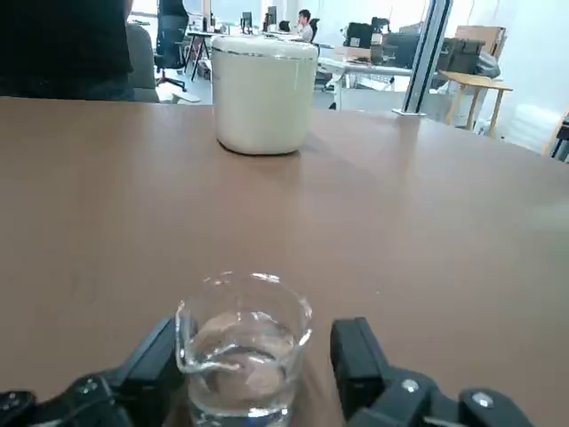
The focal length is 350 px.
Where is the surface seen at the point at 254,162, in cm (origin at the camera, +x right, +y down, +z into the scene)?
(-4.1, -6.9, 43.4)

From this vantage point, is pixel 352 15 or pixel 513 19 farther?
pixel 352 15

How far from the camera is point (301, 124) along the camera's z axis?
45.5cm

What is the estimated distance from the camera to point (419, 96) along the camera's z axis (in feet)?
2.889

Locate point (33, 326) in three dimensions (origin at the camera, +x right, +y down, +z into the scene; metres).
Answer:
(-0.135, 0.058, 0.181)

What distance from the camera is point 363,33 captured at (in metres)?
2.256

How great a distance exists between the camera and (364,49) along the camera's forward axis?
7.431 feet

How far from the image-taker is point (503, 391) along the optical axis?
0.175 metres

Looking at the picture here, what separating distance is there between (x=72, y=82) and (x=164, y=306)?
72.2cm

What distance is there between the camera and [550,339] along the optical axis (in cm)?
21.1

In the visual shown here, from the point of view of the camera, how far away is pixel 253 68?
39.1 centimetres

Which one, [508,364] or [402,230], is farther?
[402,230]

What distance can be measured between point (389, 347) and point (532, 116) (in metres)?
3.840

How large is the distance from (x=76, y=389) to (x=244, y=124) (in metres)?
0.373

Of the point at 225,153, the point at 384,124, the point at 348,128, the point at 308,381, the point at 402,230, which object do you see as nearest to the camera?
the point at 308,381

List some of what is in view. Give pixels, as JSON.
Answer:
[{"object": "measuring cup", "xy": [244, 368]}]

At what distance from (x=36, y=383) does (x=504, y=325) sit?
260 mm

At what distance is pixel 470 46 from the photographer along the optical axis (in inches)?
111.92
